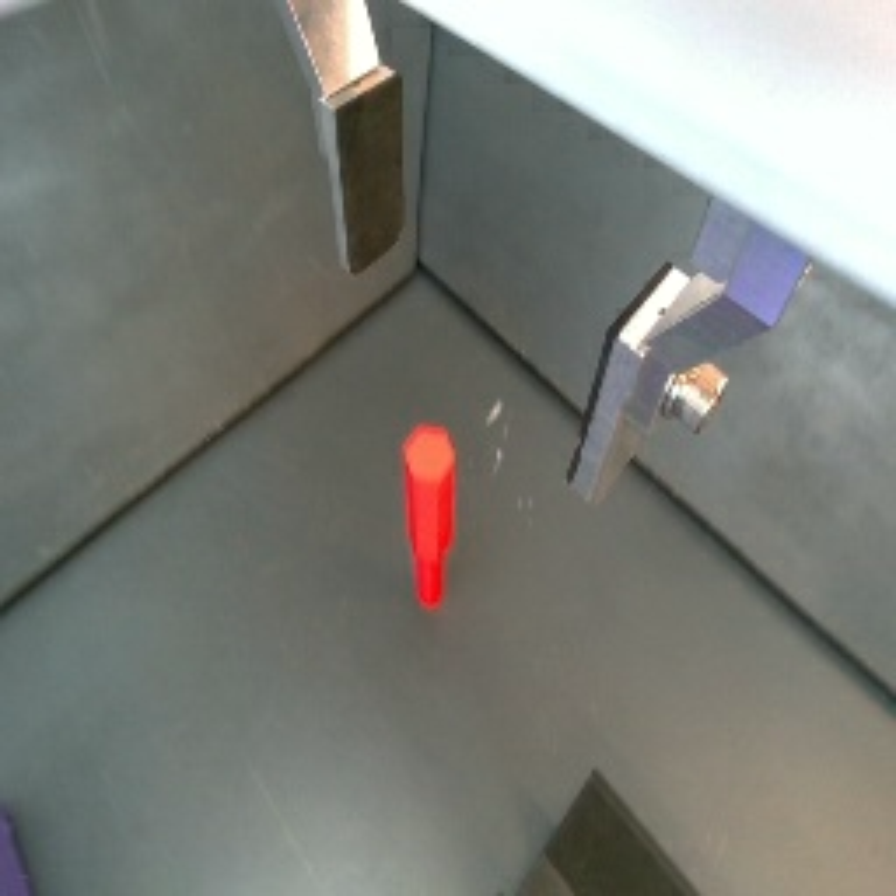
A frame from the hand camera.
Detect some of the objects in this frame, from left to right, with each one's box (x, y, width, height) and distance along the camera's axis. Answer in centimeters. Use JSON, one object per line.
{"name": "red plastic peg", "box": [402, 427, 53, 182], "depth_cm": 23.8}
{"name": "purple object", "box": [693, 200, 115, 129], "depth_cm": 9.0}

